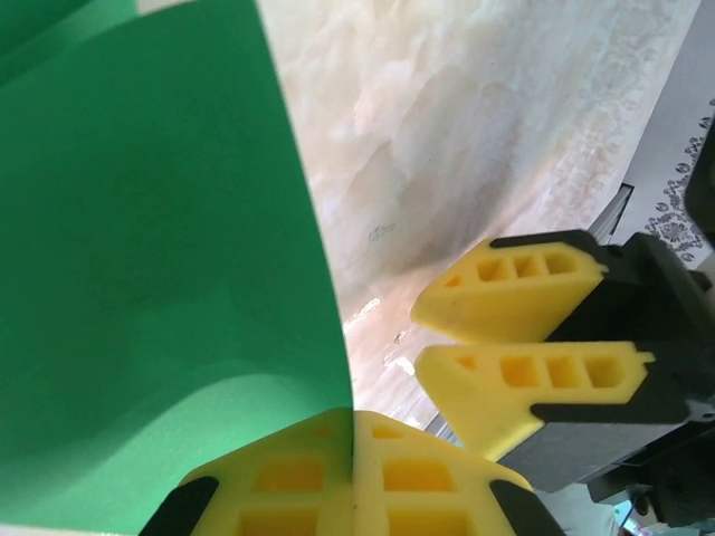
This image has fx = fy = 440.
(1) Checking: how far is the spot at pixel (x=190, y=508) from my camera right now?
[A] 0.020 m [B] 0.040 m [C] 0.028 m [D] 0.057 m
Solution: D
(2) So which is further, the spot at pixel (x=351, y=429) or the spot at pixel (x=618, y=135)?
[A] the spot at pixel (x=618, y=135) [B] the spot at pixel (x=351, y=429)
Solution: A
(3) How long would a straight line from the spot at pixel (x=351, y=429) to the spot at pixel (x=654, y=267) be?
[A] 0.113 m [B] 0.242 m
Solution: A
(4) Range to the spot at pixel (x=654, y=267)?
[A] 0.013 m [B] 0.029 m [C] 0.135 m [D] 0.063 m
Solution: C
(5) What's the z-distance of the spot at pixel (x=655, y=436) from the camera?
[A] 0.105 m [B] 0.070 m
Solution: A
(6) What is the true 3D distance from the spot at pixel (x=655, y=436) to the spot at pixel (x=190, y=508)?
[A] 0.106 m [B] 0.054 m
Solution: A
